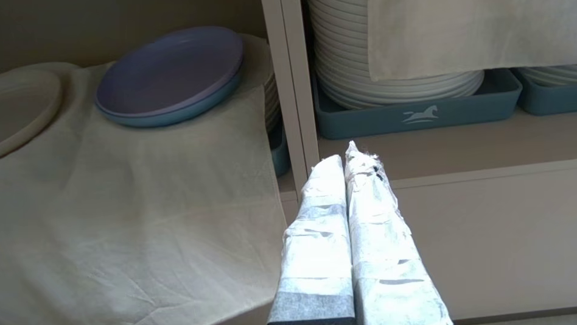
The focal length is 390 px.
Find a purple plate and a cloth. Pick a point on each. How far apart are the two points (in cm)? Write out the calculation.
Purple plate: pixel (168, 74), depth: about 51.6 cm
Cloth: pixel (100, 240), depth: about 46.1 cm
Difference in the image plane: about 22.1 cm
Depth difference = 51.6 - 46.1 = 5.5 cm
Distance = sqrt(difference in the image plane^2 + depth difference^2) = sqrt(22.1^2 + 5.5^2) = 22.8 cm
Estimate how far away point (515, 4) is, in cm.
39.9
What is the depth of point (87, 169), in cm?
44.4
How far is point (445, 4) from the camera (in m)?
0.40
